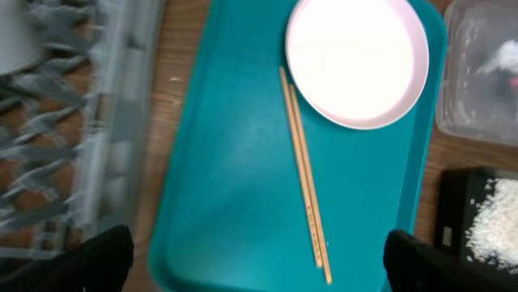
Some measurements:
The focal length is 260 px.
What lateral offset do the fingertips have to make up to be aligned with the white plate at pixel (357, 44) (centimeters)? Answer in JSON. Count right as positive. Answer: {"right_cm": 12.4}
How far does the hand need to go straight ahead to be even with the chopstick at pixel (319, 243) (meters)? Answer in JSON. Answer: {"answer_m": 0.162}
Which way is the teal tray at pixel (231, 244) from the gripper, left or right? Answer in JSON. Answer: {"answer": "left"}
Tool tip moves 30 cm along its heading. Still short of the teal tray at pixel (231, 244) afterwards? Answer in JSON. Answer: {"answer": false}
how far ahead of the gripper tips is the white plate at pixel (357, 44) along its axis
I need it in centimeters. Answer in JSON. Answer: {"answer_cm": 28.5}
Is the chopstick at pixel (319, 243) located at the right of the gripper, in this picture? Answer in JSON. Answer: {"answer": true}
